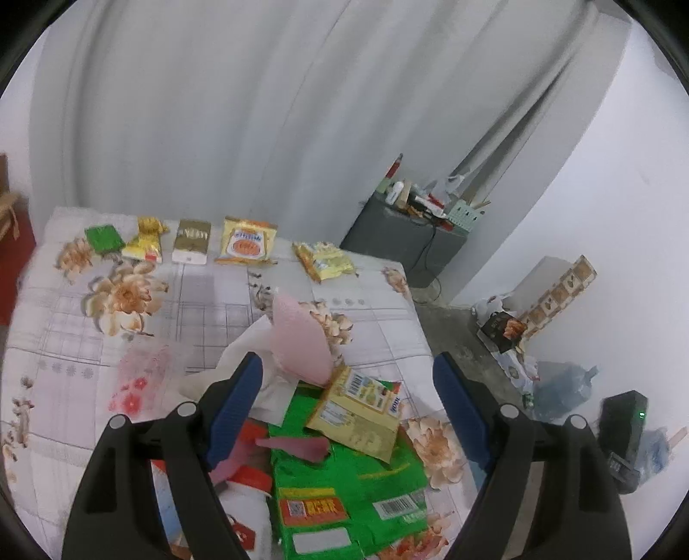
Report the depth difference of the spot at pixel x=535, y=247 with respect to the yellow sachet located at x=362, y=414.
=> 103 centimeters
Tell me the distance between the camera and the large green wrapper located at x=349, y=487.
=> 20 centimeters
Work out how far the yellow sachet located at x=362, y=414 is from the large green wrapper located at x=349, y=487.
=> 8 centimeters
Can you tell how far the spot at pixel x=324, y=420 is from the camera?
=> 24 centimeters
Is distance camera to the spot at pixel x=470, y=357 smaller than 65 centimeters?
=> Nope
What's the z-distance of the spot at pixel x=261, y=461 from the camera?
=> 19 centimeters
